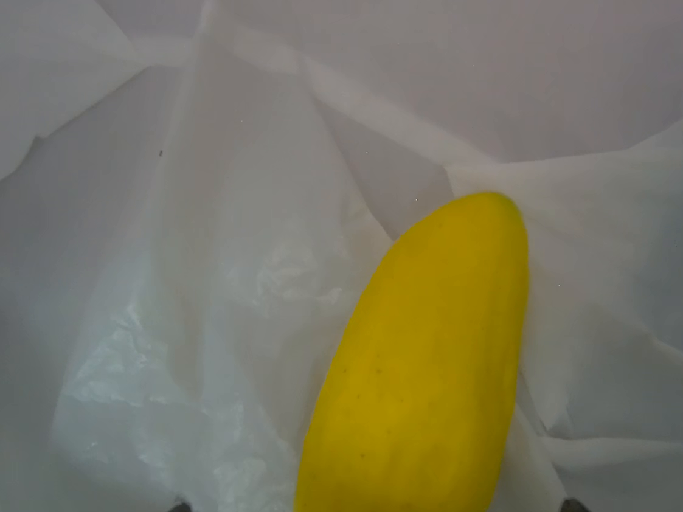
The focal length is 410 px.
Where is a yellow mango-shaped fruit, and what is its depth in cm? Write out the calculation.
Location: (411, 417)
Opposite edges: (321, 391), (505, 445)
Span in pixels = sqrt((505 - 321)**2 + (445 - 391)**2) = 192 px
True span ~ 5.9 cm
Distance = focal length * true span / span in pixels = 410 * 5.9 / 192 = 12.6 cm
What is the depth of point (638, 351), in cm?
15.7
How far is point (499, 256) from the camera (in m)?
0.134
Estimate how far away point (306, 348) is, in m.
0.158
